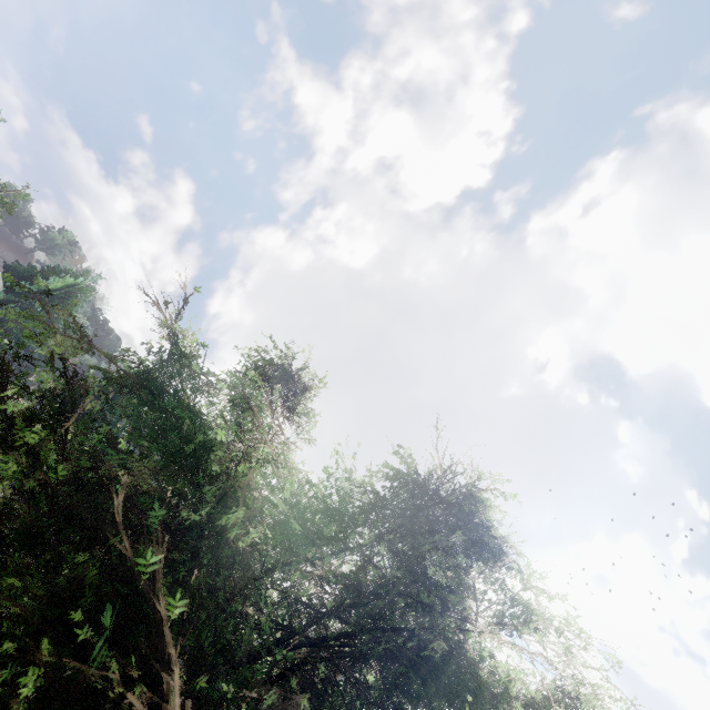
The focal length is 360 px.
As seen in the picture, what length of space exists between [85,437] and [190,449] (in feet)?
2.55

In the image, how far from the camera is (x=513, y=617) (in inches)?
92.7

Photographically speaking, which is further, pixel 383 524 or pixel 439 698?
pixel 383 524

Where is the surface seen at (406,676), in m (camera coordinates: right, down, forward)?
(0.42, 2.59, 2.86)

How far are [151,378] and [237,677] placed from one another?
2503 millimetres

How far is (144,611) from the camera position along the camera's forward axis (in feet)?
4.45

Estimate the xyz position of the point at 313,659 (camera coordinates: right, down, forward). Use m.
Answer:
(-0.38, 2.80, 3.27)

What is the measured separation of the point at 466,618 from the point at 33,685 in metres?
2.54

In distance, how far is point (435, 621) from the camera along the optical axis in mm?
2369

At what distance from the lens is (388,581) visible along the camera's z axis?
2867mm

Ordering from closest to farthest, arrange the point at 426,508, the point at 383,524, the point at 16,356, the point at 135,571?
the point at 135,571, the point at 16,356, the point at 383,524, the point at 426,508

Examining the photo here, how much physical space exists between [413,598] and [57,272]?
35202 millimetres

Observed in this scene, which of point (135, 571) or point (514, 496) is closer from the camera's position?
point (135, 571)

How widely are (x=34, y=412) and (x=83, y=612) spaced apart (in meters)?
2.41

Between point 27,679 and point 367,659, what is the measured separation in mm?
3205

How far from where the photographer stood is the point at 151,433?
10.4 ft

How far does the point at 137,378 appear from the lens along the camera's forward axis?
129 inches

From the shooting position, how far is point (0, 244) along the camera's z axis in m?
79.9

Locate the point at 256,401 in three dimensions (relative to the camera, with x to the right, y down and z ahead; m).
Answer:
(-1.02, 0.48, 3.70)

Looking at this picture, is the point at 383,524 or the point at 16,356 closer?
the point at 16,356

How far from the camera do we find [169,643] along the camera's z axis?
1.00 m

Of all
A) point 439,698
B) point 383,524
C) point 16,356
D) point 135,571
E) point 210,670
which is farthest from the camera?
point 383,524

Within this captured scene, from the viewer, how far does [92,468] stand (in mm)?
1979
